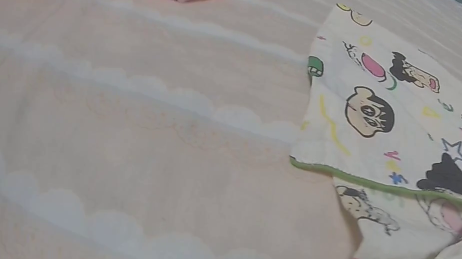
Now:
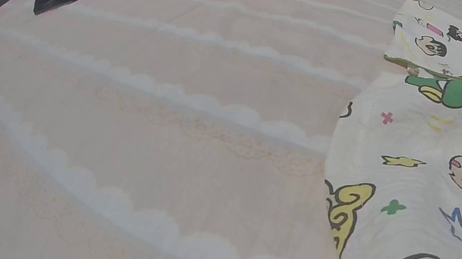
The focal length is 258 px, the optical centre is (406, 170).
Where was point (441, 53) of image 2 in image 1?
[386, 123]
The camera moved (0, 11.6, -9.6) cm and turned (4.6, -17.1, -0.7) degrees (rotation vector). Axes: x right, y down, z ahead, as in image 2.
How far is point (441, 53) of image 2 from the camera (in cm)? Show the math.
In image 1: (386, 123)
Lens distortion: too large to triangulate
Estimated depth ≈ 27.9 cm
